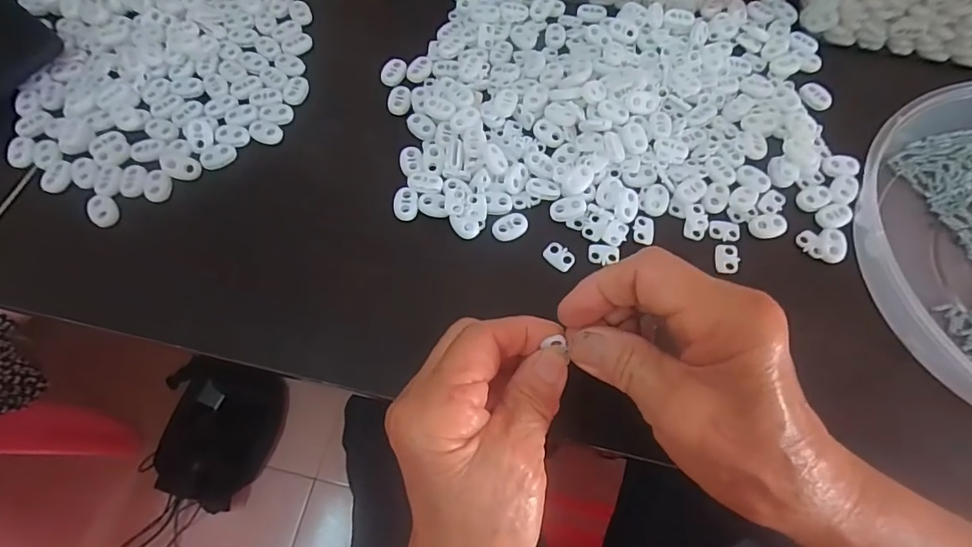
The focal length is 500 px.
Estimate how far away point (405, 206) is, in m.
0.309
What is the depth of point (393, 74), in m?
0.353
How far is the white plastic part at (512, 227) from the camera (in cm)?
31.0
